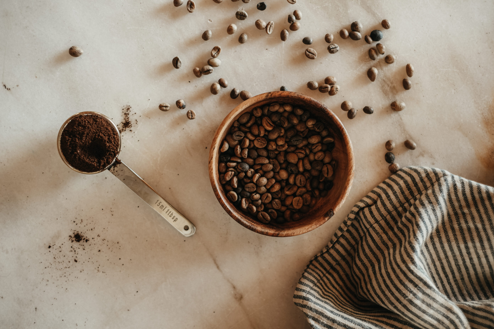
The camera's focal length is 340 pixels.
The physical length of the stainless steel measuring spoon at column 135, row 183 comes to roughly 12.2 centimetres.
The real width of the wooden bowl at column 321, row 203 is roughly 9.6 centimetres.
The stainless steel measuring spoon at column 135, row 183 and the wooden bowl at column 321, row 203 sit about 13.4 centimetres from each other.
